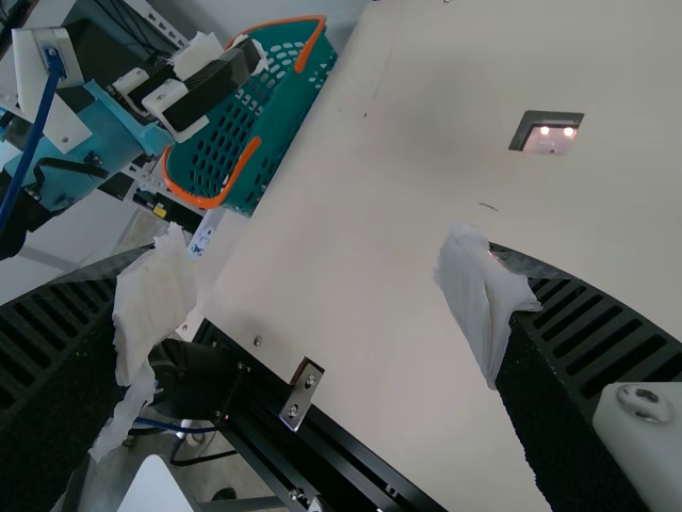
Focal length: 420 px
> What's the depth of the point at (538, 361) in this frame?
About 3.0 inches.
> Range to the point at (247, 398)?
22.2 inches or so.
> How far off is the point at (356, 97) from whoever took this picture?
About 25.2 inches.
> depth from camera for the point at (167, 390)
Approximately 19.8 inches.
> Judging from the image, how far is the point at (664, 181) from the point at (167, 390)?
Estimated: 22.0 inches.
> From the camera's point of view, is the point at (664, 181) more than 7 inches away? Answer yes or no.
yes
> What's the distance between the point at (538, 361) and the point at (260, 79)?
I'd say 35.7 inches.
